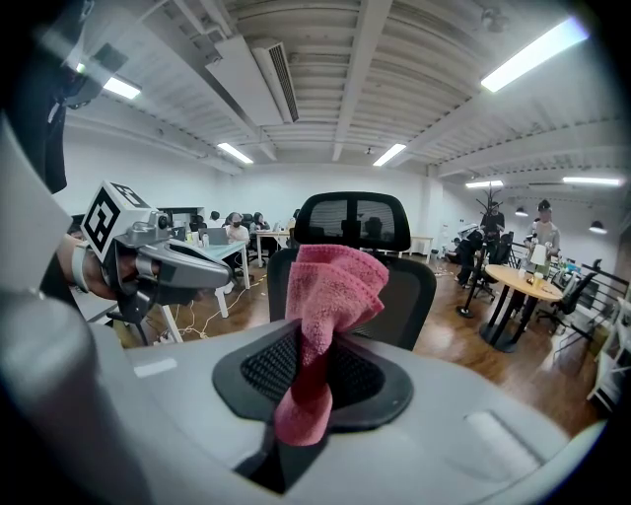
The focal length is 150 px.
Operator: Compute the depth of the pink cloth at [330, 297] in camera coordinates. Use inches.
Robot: ~3.6 in
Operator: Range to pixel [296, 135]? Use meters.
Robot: ~2.788 m
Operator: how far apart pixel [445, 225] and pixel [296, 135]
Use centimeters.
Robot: ~473.1 cm
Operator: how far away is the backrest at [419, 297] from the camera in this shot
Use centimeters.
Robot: ~33.5 cm
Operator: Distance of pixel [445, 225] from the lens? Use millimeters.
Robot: ~3627 mm
